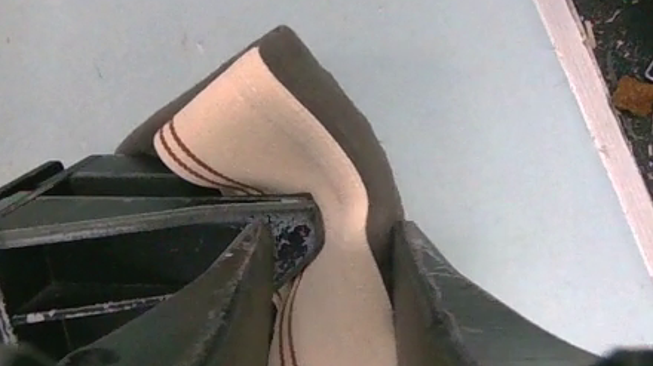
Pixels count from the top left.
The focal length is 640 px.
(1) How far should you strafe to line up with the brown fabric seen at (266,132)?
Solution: The horizontal offset in the image from the tool tip to the brown fabric seen at (266,132) is 15 mm to the left.
